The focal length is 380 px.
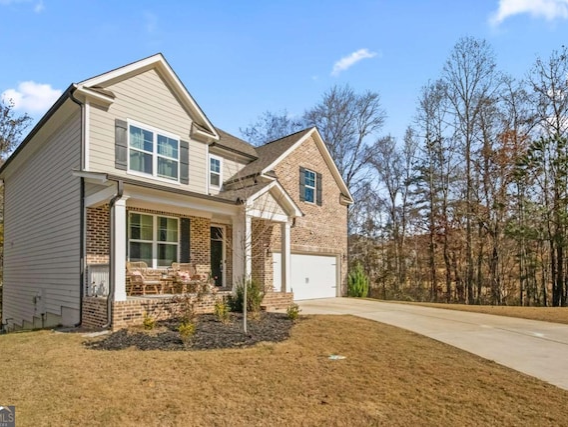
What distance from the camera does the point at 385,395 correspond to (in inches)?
187

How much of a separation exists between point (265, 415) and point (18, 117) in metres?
24.4

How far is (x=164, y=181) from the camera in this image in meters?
11.3

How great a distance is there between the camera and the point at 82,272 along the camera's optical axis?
923 cm

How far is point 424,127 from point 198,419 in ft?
78.3

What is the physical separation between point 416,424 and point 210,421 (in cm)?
216

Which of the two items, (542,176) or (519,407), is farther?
(542,176)

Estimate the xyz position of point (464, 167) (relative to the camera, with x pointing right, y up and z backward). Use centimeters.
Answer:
(1064, 271, -2296)

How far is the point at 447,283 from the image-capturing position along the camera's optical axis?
22495 mm

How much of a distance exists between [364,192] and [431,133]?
6832 millimetres

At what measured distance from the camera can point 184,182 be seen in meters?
11.9

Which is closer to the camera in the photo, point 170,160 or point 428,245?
point 170,160

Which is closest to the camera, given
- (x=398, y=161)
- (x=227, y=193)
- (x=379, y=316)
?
(x=379, y=316)

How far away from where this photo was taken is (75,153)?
9.92 meters

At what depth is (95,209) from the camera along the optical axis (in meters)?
9.62

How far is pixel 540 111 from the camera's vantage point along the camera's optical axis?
20.1 meters

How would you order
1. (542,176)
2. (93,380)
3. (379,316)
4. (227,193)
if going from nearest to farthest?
(93,380)
(379,316)
(227,193)
(542,176)

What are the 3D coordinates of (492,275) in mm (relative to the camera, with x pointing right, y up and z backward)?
(11017, -3276, -20644)

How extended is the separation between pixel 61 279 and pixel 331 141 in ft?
70.3

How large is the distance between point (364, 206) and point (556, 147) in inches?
524

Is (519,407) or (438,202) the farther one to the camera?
(438,202)

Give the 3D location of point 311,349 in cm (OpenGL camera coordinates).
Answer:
(49, -241, -681)

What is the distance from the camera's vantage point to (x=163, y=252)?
11.3 m
